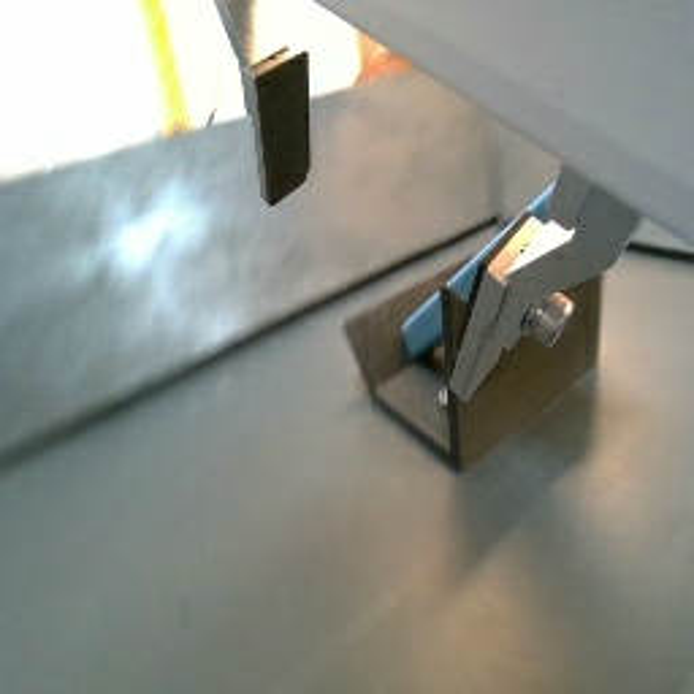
1. Give the depth of point (x=370, y=399) relative to the camera. Give it in inches. No need to be exact.
Point (x=370, y=399) lies at roughly 11 inches from the camera.
2. Is point (x=386, y=136) at less than 8.3 inches from the camera? (Y/N)
N
3. From the camera's viewpoint, is point (x=60, y=668) closer in than point (x=17, y=318)? (Y/N)
Y
4. Tell me the distance from the viewpoint to point (x=134, y=451). Give it in inches. No need to be exact.
The camera is separated from point (x=134, y=451) by 12 inches.
5. What distance is point (x=386, y=654) from the camera at? Give it in inches. No need to be exact.
Relative to the camera, point (x=386, y=654) sits at a depth of 6 inches.
6. How distant is point (x=17, y=318) from point (x=134, y=451)? Give it in inches. No need to be exact.
Between point (x=134, y=451) and point (x=17, y=318), the distance is 6 inches.
7. In this picture, how far from the camera is point (x=464, y=443)? Give it in inches. No need to be exact.
Measured from the camera, point (x=464, y=443) is 8 inches away.
